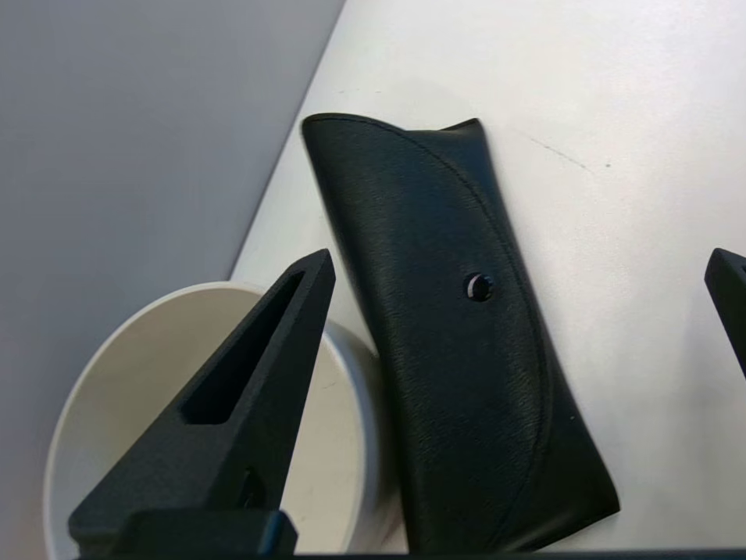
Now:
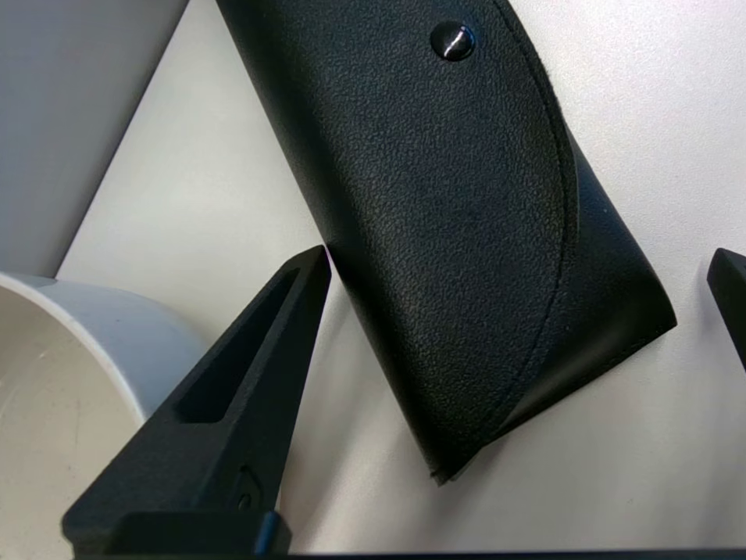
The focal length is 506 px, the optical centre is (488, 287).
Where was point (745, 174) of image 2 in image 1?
[611, 407]
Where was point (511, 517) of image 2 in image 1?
out of view
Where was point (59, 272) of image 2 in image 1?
hidden
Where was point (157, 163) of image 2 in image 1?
hidden
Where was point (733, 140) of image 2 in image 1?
[599, 381]
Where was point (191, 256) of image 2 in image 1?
hidden
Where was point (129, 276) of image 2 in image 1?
hidden
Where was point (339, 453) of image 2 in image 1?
out of view
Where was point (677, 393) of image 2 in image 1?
out of view
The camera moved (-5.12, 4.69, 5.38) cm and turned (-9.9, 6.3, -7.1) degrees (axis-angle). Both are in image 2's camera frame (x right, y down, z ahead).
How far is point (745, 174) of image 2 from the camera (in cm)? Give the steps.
Same point in image 1: (611, 407)
Lens distortion: small
Without the rotation = (611, 407) rotated by (9.9, -6.3, 7.1) degrees = (541, 326)
Shift in x = 541 − 745 = -204 px
Pixels from centre = 541 − 488 = 53 px
Depth = (focal length × move right − pixels from centre × move ahead) / shift = (506 × (-5.12) − 53 × 5.38) / (-204) = (-2590.72 − 285.14) / (-204) = -2875.86 / (-204) = 14.1 cm
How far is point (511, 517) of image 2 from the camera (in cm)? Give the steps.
Same point in image 1: out of view, so can't triangulate
Estimated depth ≈ 13.9 cm
